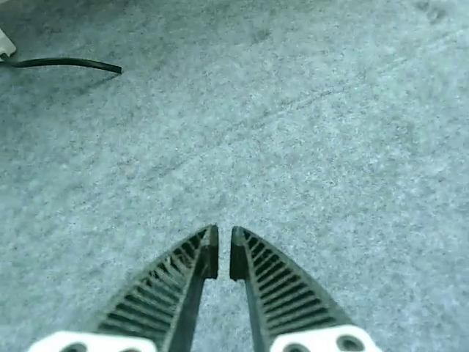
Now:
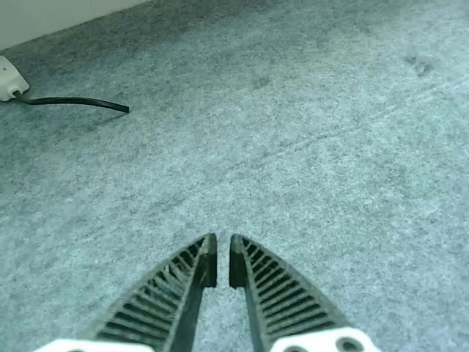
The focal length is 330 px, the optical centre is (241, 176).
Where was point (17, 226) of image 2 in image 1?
[14, 194]
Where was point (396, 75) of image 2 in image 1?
[406, 23]
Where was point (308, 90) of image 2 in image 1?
[310, 43]
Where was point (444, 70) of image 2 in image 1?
[459, 17]
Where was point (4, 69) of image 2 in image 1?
out of view
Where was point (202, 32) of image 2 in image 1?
out of view
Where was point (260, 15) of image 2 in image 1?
out of view
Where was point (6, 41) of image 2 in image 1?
out of view
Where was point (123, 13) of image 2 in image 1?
out of view
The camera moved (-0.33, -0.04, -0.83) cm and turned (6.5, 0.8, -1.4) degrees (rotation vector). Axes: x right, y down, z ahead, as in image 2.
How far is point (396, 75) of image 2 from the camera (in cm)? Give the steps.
In image 1: (406, 23)
Lens distortion: small
With the camera's turn undone = (406, 23) rotated by (-6.5, -0.8, 1.4) degrees = (396, 71)
Parallax in y = 71 - 75 = -4 px, too small to triangulate
Estimated depth ≈ 27.9 cm
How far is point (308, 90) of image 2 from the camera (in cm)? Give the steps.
In image 1: (310, 43)
Lens distortion: small
With the camera's turn undone = (310, 43) rotated by (-6.5, -0.8, 1.4) degrees = (305, 87)
Parallax in x = 305 - 308 = -3 px, too small to triangulate
Estimated depth ≈ 27.9 cm
